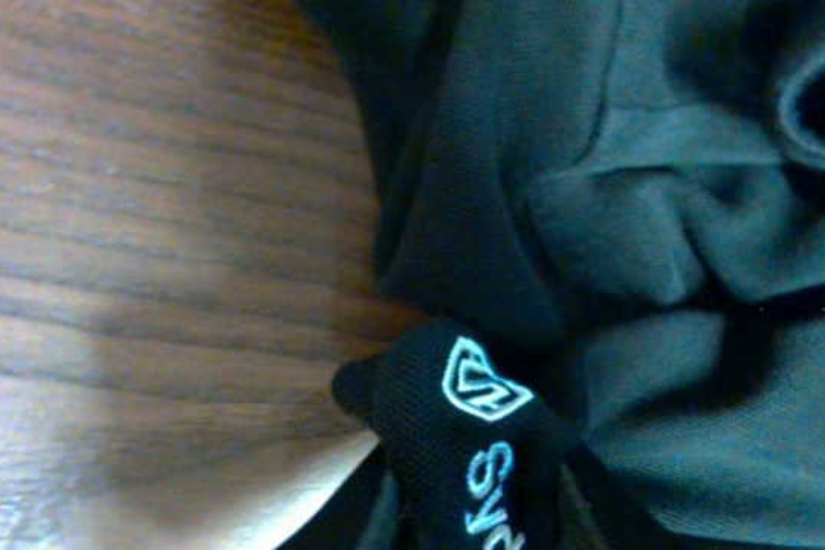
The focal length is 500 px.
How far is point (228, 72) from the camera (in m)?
0.093
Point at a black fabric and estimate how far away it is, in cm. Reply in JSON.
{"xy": [683, 237], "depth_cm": 10.0}
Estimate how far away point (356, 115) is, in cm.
10.2
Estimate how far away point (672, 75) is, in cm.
8.7
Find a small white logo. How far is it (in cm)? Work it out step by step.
Position in the image: (483, 394)
Edges: (449, 359), (508, 413)
Apparent size = √((508 − 449)² + (413 − 359)²) = 80 px
Real size ≈ 1.2 cm
Depth = focal length × real size ÷ apparent size = 500 × 1.2 ÷ 80 = 7.5 cm
